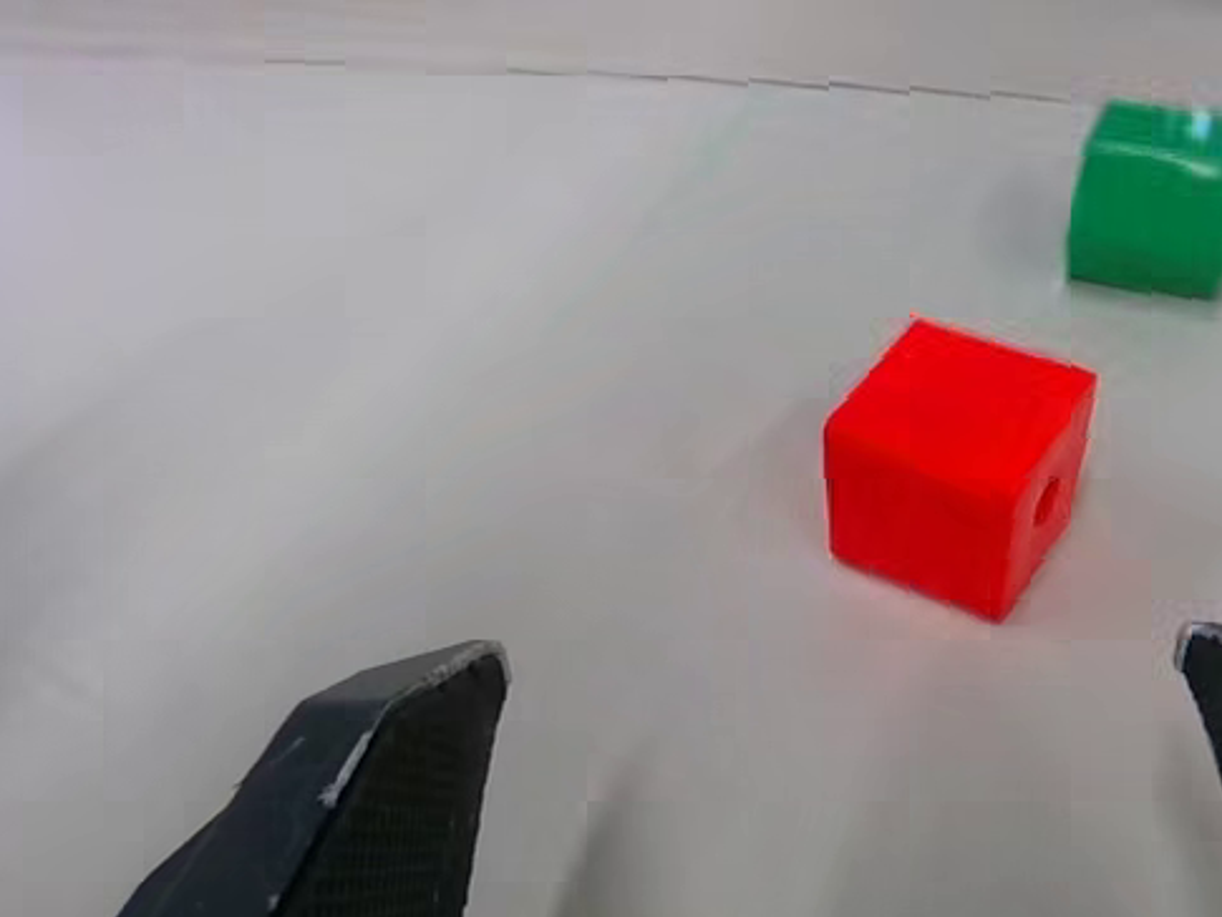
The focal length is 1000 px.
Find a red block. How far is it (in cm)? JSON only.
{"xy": [961, 464], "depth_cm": 13.4}
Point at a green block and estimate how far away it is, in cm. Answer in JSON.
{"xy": [1165, 197], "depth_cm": 18.0}
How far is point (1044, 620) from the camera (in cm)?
14.5
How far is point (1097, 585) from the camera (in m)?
0.148
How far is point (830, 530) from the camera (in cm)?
15.4
